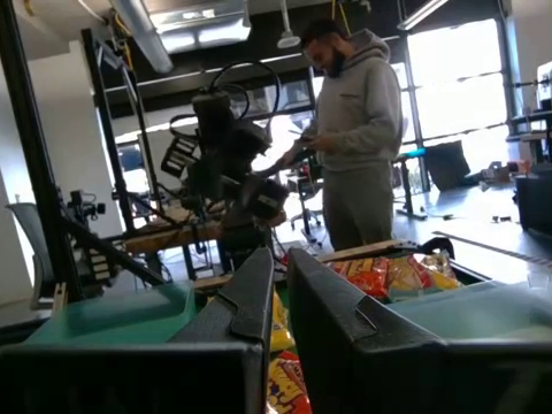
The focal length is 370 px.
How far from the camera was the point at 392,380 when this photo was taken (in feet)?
0.164

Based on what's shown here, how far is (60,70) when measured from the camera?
13.050 ft

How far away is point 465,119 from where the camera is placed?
4.875 meters

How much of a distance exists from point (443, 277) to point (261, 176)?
1.170 ft

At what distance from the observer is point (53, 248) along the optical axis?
25.86 inches

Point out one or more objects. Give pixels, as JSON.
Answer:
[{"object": "grey hoodie", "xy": [358, 125]}]

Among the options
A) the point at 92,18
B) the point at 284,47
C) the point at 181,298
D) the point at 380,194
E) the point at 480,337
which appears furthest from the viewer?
the point at 284,47

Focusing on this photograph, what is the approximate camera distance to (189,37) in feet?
14.219

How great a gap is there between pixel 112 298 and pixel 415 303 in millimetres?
475

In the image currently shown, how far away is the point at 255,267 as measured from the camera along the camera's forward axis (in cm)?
9.4

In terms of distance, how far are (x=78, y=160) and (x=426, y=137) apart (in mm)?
4153

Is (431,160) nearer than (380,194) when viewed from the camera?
No

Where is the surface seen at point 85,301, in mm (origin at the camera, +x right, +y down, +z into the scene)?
(-323, 161, 619)

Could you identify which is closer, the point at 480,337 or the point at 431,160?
the point at 480,337

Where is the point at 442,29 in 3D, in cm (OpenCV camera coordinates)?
(205.9, -221.0, 479.7)

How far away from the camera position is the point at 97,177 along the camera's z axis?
4.055 m

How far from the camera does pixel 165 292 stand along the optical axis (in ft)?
2.096

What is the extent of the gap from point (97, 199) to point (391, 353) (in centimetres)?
226.1
